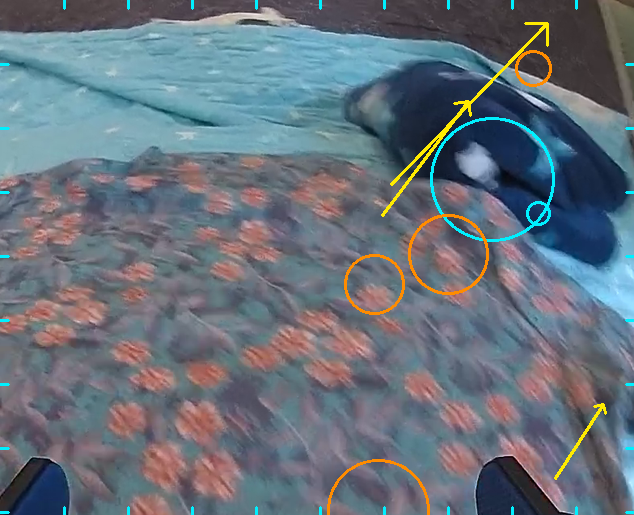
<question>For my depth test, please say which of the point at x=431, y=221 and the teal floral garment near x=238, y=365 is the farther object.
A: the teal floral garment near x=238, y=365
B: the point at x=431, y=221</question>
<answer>B</answer>
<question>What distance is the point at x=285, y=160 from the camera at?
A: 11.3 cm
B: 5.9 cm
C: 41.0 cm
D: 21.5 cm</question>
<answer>C</answer>
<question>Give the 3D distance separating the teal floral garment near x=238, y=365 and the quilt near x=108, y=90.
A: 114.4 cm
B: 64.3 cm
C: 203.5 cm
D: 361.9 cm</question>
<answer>B</answer>
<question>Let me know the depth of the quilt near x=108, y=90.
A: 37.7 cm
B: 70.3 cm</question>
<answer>B</answer>
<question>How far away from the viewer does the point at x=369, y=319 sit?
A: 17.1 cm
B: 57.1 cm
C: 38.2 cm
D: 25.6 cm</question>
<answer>D</answer>
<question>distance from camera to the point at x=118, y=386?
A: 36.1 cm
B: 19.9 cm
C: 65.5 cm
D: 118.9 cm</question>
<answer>B</answer>
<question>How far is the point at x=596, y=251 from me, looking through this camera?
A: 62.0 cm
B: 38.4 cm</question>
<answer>B</answer>
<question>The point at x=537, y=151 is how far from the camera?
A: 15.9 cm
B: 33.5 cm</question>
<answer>B</answer>
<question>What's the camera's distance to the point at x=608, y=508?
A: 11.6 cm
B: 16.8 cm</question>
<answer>B</answer>
